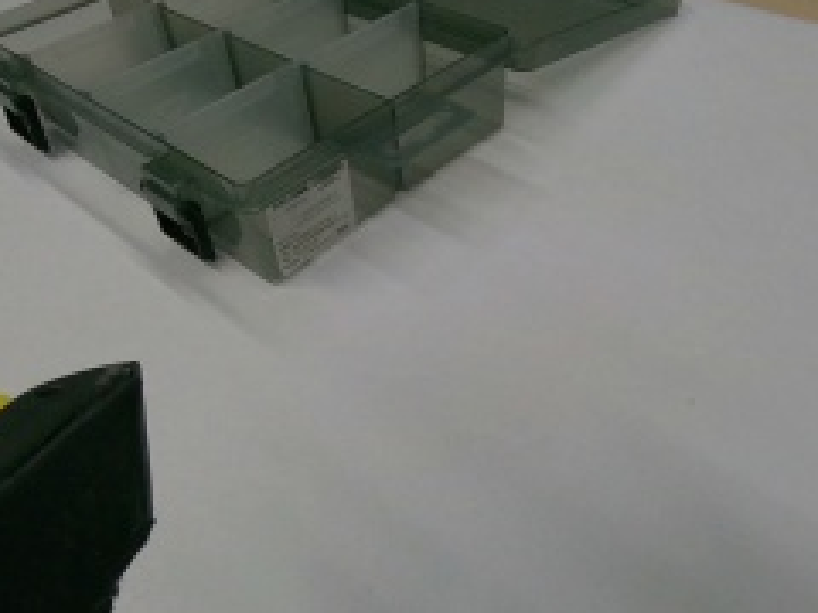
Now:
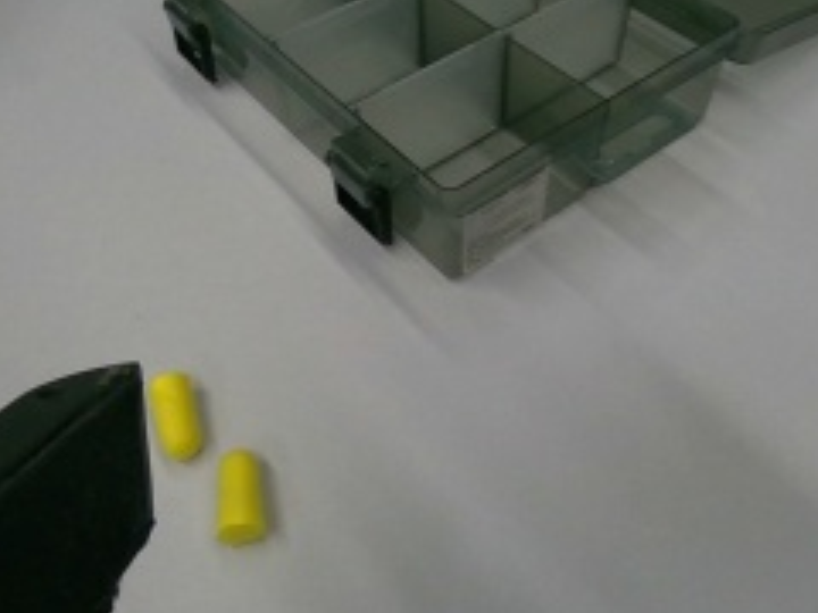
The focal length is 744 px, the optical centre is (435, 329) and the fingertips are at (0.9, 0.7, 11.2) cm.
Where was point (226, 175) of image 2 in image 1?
[58, 227]
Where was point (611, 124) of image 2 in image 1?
[400, 122]
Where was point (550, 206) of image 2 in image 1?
[361, 206]
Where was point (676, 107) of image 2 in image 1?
[461, 106]
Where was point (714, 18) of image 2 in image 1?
[487, 32]
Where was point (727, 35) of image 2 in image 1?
[498, 43]
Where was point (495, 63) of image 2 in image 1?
[299, 90]
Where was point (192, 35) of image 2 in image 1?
[19, 108]
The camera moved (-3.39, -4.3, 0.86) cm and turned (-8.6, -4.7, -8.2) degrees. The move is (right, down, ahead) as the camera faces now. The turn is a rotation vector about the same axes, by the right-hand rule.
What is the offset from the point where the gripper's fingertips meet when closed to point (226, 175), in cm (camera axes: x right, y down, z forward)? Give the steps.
Same point in image 1: (58, 227)
Lens distortion: small
Corrected for the turn = (58, 227) rotated by (8.6, 4.7, 8.2) degrees = (145, 67)
Parallax in y = 67 − 175 = -108 px
Pixels from centre = 67 − 329 = -262 px
Depth = (focal length × move down − pixels from centre × move ahead) ÷ parallax = (744 × (-4.3) − (-262) × 0.86) ÷ (-108) = (-3199.2 − (-225.32)) ÷ (-108) = -2973.88 ÷ (-108) = 27.5 cm
Right of the camera = (x − centre x) × depth ÷ focal length = (226 − 435) × 27.5 ÷ 744 = -7.7 cm
Down from the camera = (y − centre y) × depth ÷ focal length = (175 − 329) × 27.5 ÷ 744 = -5.7 cm
Offset = (right, down, depth) − fingertips = (-7.7, -5.7, 27.5) − (0.9, 0.7, 11.2) = (-8.6, -6.4, 16.3) cm
Would closing now pinch that exact spot? no
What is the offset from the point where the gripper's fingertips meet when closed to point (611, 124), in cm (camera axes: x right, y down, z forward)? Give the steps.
Same point in image 1: (400, 122)
Lens distortion: small
Corrected for the turn = (400, 122) rotated by (8.6, 4.7, 8.2) degrees = (501, -3)
Parallax in y = -3 − 124 = -127 px
Pixels from centre = -3 − 329 = -332 px
Depth = (focal length × move down − pixels from centre × move ahead) ÷ parallax = (744 × (-4.3) − (-332) × 0.86) ÷ (-127) = (-3199.2 − (-285.52)) ÷ (-127) = -2913.68 ÷ (-127) = 22.9 cm
Right of the camera = (x − centre x) × depth ÷ focal length = (611 − 435) × 22.9 ÷ 744 = 5.4 cm
Down from the camera = (y − centre y) × depth ÷ focal length = (124 − 329) × 22.9 ÷ 744 = -6.3 cm
Offset = (right, down, depth) − fingertips = (5.4, -6.3, 22.9) − (0.9, 0.7, 11.2) = (4.5, -7.0, 11.7) cm
Would closing now pinch that exact spot? no
